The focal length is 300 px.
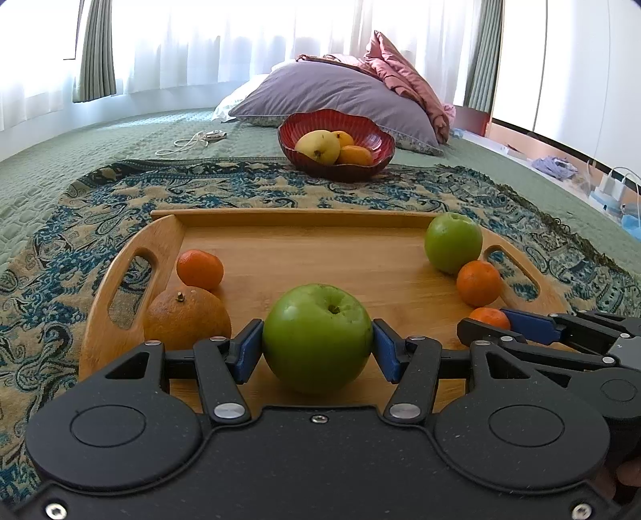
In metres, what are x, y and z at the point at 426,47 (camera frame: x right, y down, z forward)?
(0.608, -1.157, 1.321)

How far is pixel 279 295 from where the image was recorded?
0.224 meters

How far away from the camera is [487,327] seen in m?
0.162

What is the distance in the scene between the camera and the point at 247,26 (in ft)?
3.844

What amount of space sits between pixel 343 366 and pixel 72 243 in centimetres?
32.1

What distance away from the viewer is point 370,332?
13.2 cm

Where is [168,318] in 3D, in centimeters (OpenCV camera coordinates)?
(-7.7, 3.4, 13.7)

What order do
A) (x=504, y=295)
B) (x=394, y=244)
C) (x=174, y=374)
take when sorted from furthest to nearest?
(x=394, y=244) > (x=504, y=295) > (x=174, y=374)

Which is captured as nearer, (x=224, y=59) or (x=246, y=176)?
(x=246, y=176)

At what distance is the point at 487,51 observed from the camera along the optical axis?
1270 mm

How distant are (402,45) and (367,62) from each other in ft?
1.945

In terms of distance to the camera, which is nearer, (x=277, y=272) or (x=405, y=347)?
(x=405, y=347)

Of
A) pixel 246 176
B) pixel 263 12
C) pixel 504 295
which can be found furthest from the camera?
pixel 263 12

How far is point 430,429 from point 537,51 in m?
1.714

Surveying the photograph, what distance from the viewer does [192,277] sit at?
0.652 feet

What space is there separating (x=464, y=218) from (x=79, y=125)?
1872mm

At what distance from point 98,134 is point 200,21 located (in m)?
0.790

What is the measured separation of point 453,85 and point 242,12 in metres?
1.262

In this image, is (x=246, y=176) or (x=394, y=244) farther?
(x=246, y=176)

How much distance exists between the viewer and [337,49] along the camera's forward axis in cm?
129.8

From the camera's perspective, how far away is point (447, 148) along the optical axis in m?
0.931

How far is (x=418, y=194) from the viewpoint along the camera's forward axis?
452 mm

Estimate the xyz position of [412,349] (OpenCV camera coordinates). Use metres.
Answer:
(0.034, 0.036, 0.101)
